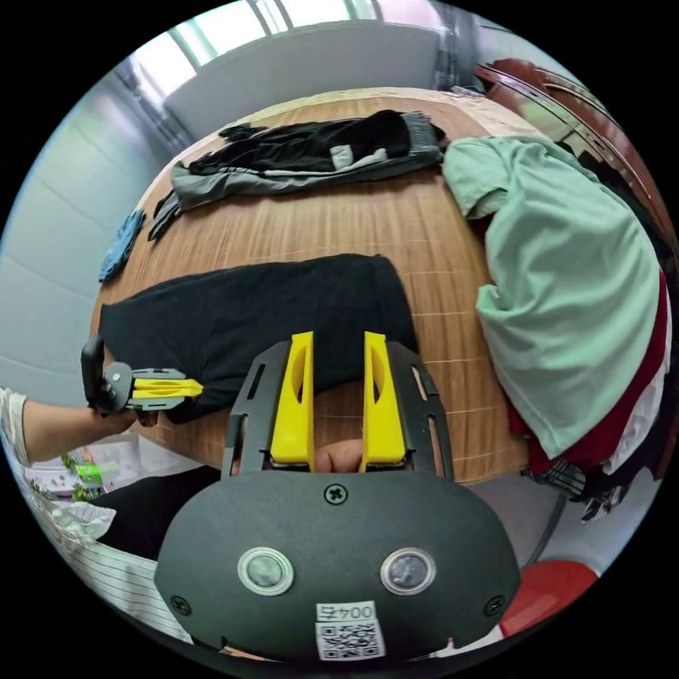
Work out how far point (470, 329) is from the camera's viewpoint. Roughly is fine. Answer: About 27 centimeters
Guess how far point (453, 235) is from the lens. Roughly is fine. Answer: About 30 centimeters
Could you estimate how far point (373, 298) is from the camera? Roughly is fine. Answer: About 26 centimeters
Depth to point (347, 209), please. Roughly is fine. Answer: About 36 centimeters
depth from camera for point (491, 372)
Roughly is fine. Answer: About 25 centimeters
